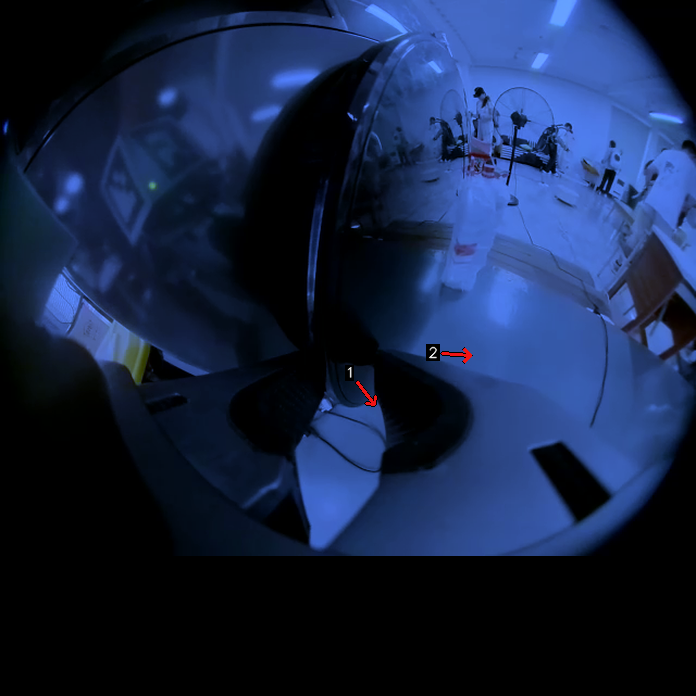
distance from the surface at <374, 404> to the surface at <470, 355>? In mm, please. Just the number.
381
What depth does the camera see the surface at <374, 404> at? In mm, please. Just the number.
467
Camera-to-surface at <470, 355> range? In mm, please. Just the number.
479
